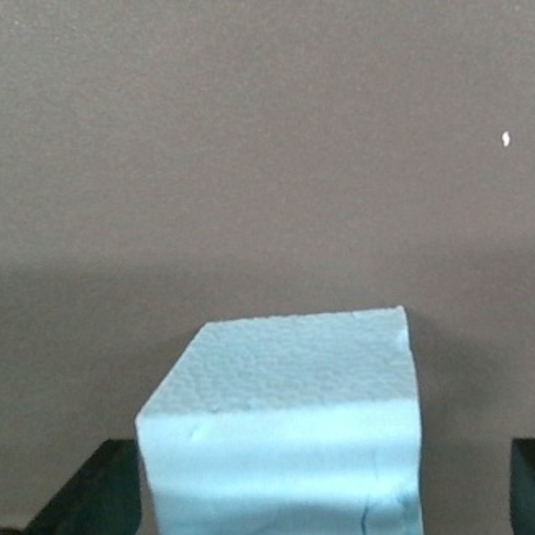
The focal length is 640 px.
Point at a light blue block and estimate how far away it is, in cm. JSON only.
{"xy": [281, 432], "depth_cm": 12.2}
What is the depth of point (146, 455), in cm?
12.3
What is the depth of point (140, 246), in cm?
17.7
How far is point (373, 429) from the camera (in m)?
0.12
